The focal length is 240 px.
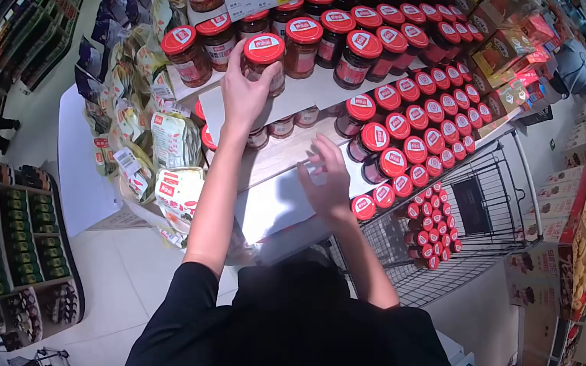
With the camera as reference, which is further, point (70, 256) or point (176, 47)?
point (70, 256)

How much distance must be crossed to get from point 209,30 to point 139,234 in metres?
1.443

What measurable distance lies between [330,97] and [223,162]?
25.0 cm

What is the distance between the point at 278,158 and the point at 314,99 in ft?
0.587

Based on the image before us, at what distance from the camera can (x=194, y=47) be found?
1.103 ft

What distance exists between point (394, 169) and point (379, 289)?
0.812ft

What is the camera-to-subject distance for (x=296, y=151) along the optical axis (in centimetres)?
57.6

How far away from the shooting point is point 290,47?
0.380 m

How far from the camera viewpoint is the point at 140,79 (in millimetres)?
496

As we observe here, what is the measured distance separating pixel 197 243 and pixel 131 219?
0.933m

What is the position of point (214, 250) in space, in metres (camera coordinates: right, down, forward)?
(-0.128, 0.110, 0.362)

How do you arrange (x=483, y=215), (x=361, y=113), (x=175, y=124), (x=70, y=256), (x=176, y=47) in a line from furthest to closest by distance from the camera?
(x=70, y=256), (x=483, y=215), (x=361, y=113), (x=175, y=124), (x=176, y=47)

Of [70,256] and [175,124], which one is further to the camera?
[70,256]

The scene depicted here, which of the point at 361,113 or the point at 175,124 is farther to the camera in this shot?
the point at 361,113

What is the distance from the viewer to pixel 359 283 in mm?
392

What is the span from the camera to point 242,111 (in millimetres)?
333

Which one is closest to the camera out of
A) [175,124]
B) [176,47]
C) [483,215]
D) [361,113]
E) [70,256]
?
[176,47]

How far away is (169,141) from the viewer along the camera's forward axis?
1.420ft

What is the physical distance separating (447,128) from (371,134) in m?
0.224

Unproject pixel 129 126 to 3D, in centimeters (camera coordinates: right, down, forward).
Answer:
(-36.3, -13.1, 42.4)

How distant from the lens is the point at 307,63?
0.418m

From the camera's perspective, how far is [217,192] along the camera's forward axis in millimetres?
350

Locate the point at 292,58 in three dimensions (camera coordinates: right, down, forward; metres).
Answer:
(-0.001, -0.239, 0.408)
